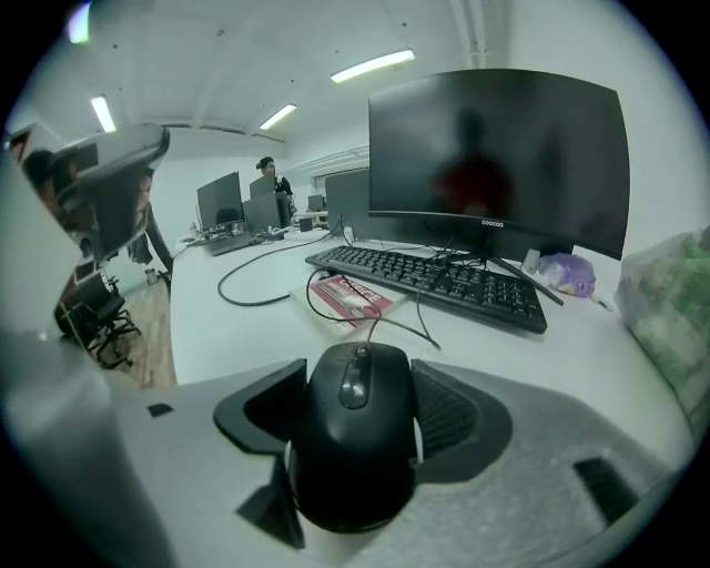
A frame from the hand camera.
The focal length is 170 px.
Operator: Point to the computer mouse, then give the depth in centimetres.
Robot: [356, 434], 6.4 cm
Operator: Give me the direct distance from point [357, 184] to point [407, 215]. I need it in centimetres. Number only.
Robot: 25.5
